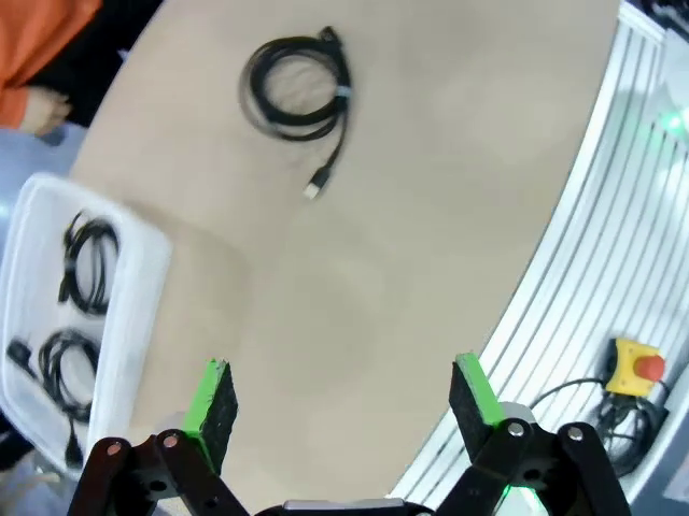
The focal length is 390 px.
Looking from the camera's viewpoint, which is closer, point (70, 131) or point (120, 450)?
point (120, 450)

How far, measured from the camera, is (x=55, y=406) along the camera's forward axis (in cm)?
43.3

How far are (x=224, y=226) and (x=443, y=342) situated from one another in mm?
276

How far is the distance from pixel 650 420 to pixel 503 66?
60.1 cm

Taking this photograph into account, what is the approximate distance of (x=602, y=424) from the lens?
0.49 metres

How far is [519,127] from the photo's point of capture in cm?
38.6

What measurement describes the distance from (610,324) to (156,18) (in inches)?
32.73

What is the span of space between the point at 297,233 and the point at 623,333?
0.52 metres

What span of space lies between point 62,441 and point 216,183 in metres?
0.40

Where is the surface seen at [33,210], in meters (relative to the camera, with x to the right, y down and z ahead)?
(-0.381, -0.068, 0.370)

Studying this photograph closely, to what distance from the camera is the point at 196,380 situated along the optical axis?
0.44 metres

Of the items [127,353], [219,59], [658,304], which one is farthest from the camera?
[658,304]

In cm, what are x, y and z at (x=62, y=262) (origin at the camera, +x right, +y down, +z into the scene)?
(-38.4, -0.3, 44.0)

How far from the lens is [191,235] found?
0.44m

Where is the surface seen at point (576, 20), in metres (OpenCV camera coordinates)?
(0.303, -0.317, 0.370)

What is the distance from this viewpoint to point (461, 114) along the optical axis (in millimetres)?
395

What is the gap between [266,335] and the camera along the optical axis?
1.407 ft

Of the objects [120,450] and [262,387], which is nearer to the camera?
[120,450]

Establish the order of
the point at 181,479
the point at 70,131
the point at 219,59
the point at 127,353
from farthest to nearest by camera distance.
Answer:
1. the point at 70,131
2. the point at 219,59
3. the point at 127,353
4. the point at 181,479

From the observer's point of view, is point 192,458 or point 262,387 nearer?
point 192,458

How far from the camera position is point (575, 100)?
37.5cm

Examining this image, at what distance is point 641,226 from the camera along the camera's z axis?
1.620 feet

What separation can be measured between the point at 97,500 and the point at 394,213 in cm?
37.4
